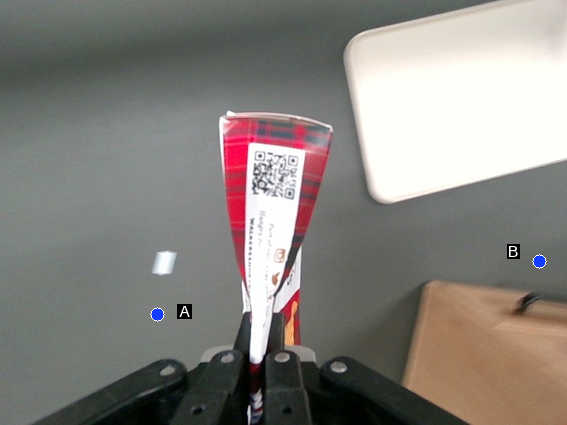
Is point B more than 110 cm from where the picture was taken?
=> no
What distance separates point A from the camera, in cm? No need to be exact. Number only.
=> 57
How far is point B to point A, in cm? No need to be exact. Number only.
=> 67
